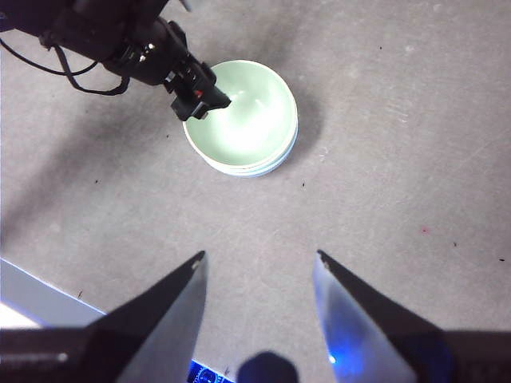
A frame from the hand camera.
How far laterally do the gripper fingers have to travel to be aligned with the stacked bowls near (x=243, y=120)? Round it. Roughly 1 inch left for the stacked bowls.
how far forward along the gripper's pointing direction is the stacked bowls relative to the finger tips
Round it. The stacked bowls: 15 inches.
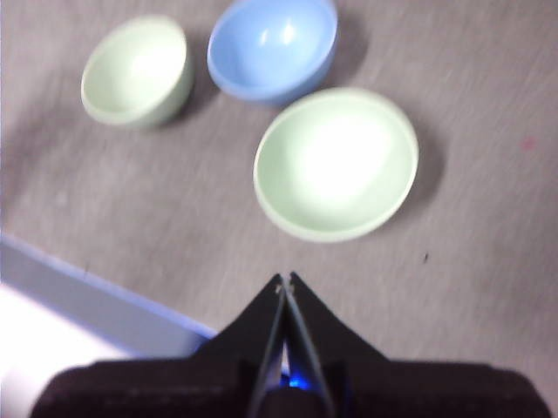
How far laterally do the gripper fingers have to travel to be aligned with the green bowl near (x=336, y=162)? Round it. Roughly 2 inches right for the green bowl.
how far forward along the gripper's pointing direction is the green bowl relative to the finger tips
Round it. The green bowl: 10 inches.
